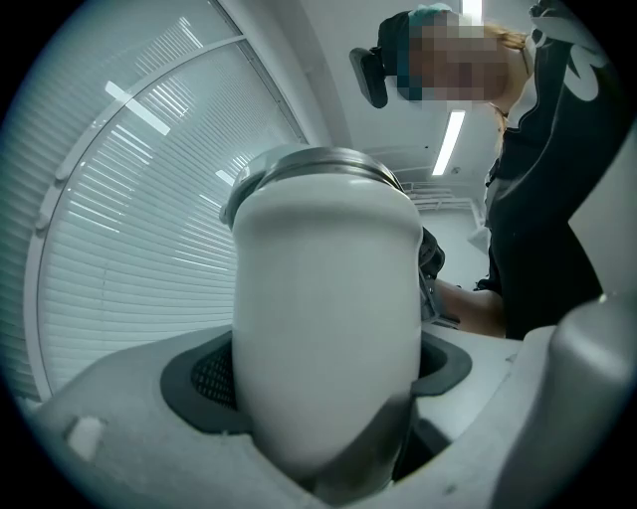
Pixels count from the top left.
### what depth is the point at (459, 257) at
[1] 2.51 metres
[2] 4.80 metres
1

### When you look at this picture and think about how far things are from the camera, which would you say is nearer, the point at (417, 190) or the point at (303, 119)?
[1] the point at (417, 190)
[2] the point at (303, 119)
2

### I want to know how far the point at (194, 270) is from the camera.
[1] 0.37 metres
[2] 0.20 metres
1

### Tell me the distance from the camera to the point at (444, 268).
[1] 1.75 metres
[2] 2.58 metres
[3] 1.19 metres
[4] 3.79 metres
2

